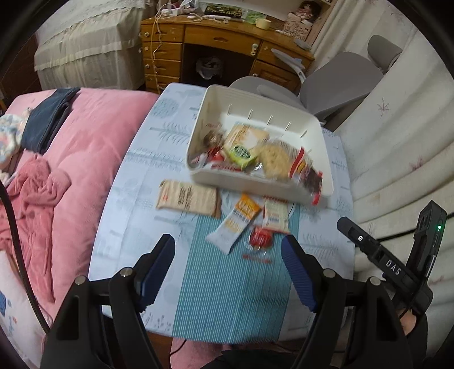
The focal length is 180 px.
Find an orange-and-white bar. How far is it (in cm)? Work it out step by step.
Location: (235, 224)
Opposite edges: (216, 246), (252, 199)
Size in pixels = √((252 - 216)² + (246 - 199)²) = 59 px
Physical size ≈ 12.1 cm
Distance = focal length · physical size / size in pixels = 180 · 12.1 / 59 = 36.9 cm
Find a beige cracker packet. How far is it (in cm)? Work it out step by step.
Location: (187, 199)
Opposite edges: (159, 193), (218, 202)
Size in pixels = √((218 - 159)² + (202 - 193)²) = 60 px
Physical size ≈ 12.4 cm
Distance = focal length · physical size / size in pixels = 180 · 12.4 / 60 = 37.2 cm
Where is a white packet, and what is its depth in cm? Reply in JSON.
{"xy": [273, 216], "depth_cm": 35.9}
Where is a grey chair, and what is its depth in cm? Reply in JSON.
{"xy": [340, 82], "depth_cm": 52.6}
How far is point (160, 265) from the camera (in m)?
0.088
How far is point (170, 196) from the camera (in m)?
0.340
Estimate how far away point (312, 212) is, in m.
0.409
